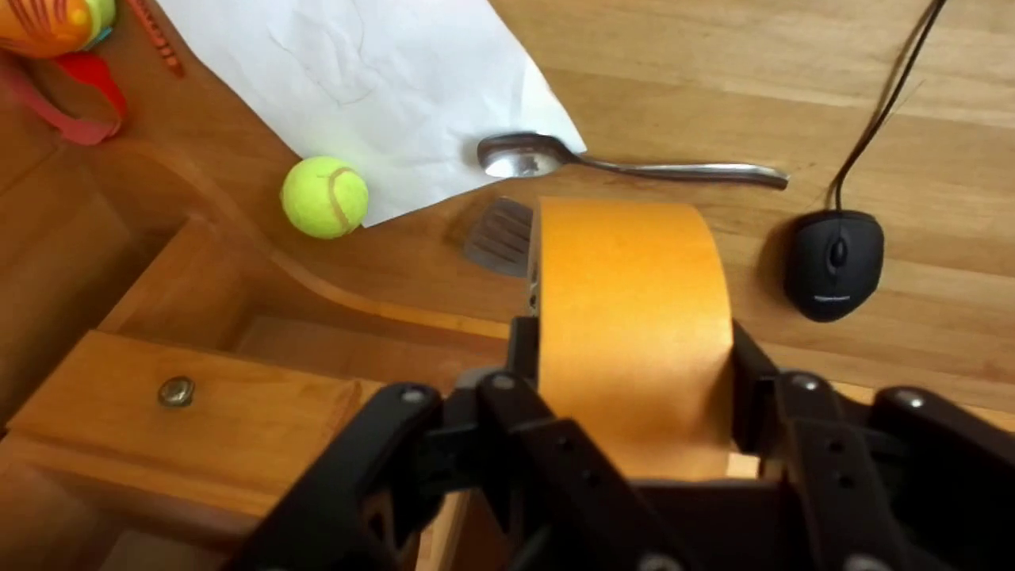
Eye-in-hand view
How far is the black mouse at (x=833, y=265) from the spoon at (x=665, y=170)?
(A) 13.1 cm (B) 22.1 cm
Answer:
A
Determine whether the tennis ball at (x=325, y=197) is narrower than 2.8 cm.
(A) Yes (B) No
Answer:
B
what is distance of the toy car at (x=39, y=28) to the camera
(A) 35.7 cm (B) 18.7 cm
Answer:
A
I need the actual distance from the tennis ball at (x=325, y=197) to the spatula at (x=499, y=238), not the on-screen one.
(A) 7.7 cm (B) 4.5 cm (C) 22.5 cm (D) 13.1 cm
Answer:
D
